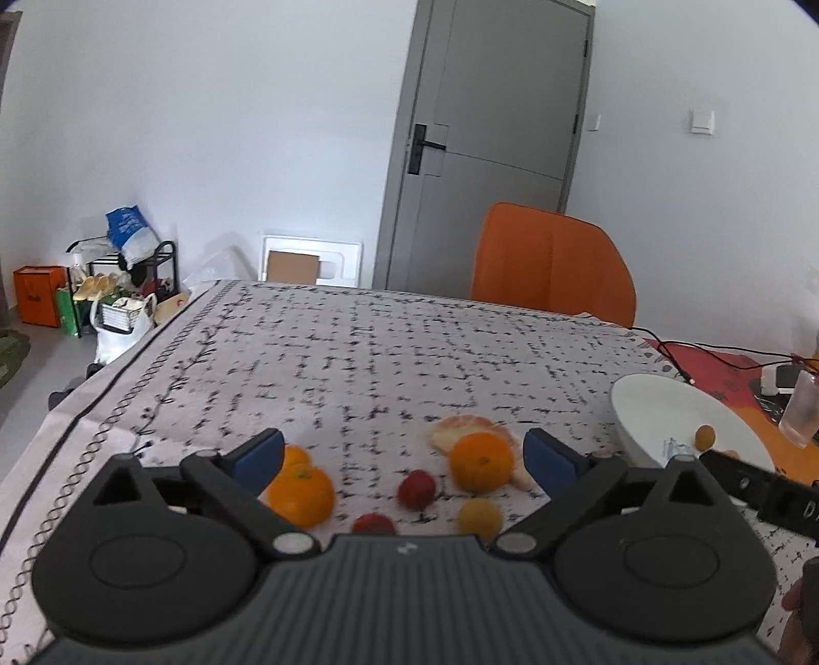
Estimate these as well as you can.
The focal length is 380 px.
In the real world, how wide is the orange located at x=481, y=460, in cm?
4.2 cm.
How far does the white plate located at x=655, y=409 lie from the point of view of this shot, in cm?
34.1 cm.
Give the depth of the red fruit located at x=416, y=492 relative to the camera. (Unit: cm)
21.7 cm.
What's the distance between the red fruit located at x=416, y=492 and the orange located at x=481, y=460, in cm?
4.6 cm.
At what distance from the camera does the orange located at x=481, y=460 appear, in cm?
22.9 cm.
